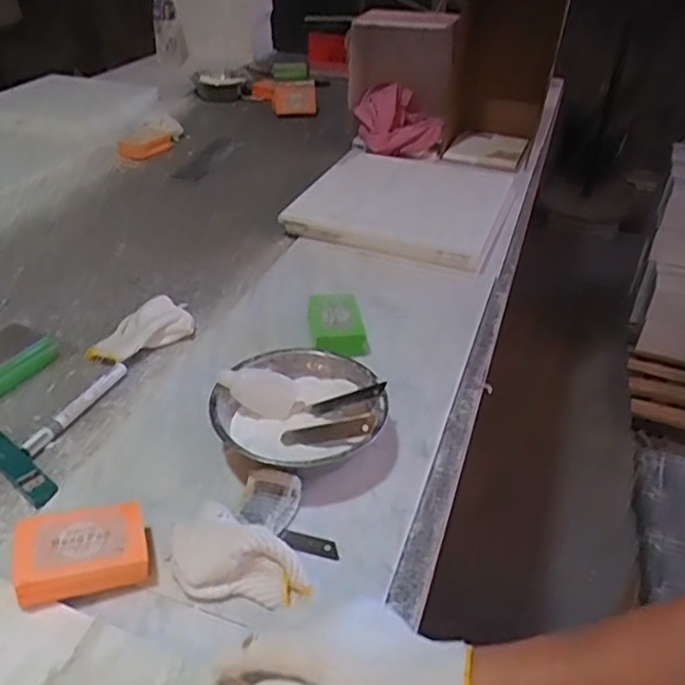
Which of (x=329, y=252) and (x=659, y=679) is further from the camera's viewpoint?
(x=329, y=252)

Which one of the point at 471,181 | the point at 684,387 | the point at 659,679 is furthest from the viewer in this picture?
the point at 684,387

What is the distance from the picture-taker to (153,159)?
1.232 meters

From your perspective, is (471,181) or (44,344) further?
(471,181)

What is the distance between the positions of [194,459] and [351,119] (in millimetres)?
890

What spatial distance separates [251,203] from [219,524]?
2.488 ft

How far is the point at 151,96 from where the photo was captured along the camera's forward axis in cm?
154.9

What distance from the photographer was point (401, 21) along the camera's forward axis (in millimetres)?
1121

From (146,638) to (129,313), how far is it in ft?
1.457

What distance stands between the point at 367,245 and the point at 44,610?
640 millimetres

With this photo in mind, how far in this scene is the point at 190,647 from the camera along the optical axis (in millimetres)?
454

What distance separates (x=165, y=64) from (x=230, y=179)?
0.713 m

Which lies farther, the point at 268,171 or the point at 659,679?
the point at 268,171

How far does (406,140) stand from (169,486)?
0.855 metres

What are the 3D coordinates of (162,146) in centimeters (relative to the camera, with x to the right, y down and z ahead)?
(-35.4, -38.4, 126.7)

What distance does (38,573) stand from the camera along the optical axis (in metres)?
0.463

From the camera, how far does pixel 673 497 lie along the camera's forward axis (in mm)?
751

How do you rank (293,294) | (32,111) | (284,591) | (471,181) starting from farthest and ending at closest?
(32,111), (471,181), (293,294), (284,591)

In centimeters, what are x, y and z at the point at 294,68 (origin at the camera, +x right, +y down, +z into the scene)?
(-13.1, -74.7, 176.1)

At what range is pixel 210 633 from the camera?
460mm

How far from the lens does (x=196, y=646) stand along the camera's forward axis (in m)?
0.454

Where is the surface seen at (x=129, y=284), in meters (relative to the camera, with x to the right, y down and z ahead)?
(-0.288, -0.079, 0.875)

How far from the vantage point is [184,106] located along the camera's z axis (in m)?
1.512
